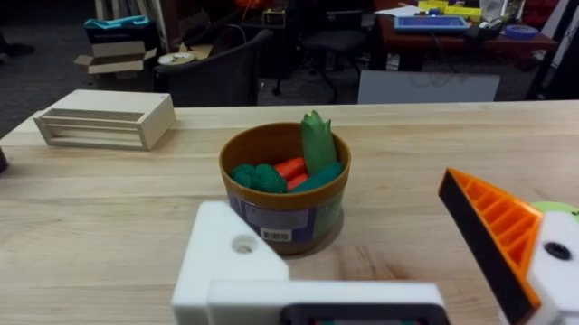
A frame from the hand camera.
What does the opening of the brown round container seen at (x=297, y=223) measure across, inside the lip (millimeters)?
130
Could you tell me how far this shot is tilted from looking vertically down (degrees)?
55
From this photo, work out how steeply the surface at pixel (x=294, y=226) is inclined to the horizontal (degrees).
86
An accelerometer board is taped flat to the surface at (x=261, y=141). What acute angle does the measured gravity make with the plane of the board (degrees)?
3
